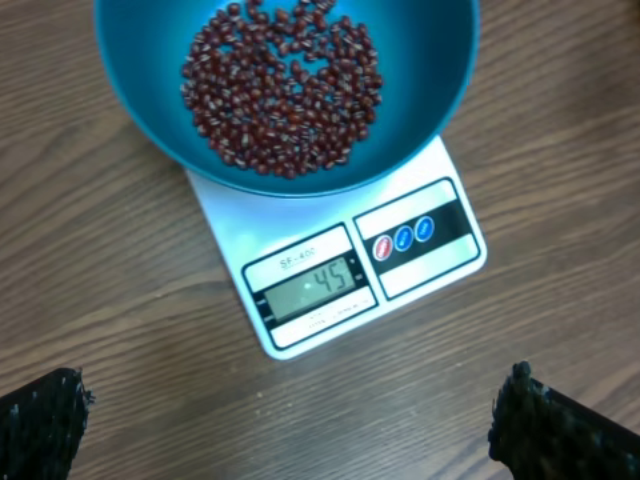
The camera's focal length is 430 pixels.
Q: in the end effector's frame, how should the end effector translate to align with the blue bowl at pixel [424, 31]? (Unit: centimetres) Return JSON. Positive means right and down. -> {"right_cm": 6.8, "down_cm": -7.2}
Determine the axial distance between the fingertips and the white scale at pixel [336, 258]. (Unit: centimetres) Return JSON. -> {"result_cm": 16.0}
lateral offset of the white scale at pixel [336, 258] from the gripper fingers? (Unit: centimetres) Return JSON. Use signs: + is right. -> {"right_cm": 2.4}
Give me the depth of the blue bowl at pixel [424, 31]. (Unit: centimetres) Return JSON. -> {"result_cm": 22.9}
